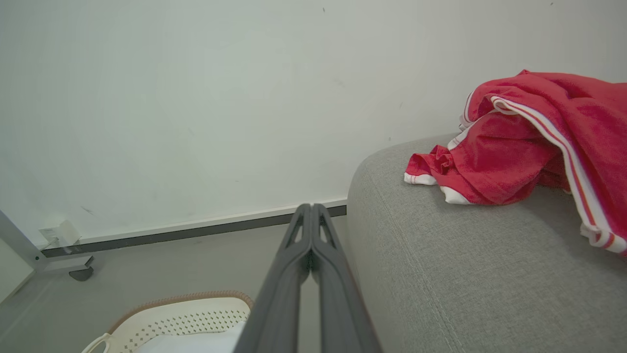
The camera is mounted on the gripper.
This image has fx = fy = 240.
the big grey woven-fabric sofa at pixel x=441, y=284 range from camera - 8.8 inches
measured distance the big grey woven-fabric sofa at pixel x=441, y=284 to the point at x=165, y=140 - 29.6 inches
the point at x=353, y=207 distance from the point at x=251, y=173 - 16.0 inches
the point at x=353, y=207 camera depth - 17.9 inches
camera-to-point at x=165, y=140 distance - 26.8 inches
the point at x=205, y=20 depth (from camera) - 21.0 inches
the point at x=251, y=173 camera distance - 29.4 inches
